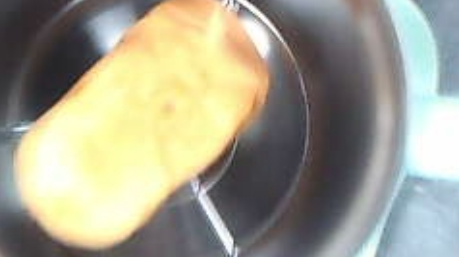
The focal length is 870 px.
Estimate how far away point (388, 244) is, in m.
0.39
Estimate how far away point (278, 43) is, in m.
0.27
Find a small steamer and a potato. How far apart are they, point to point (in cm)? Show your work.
Small steamer: pixel (336, 28), depth ≈ 26.3 cm
Potato: pixel (141, 116), depth ≈ 26.1 cm
Difference in the image plane ≈ 6.5 cm
Depth difference = 26.3 − 26.1 = 0.2 cm
Straight-line distance = √(difference in the image plane² + depth difference²) = √(6.5² + 0.2²) = 6.5 cm
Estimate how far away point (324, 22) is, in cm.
26.4
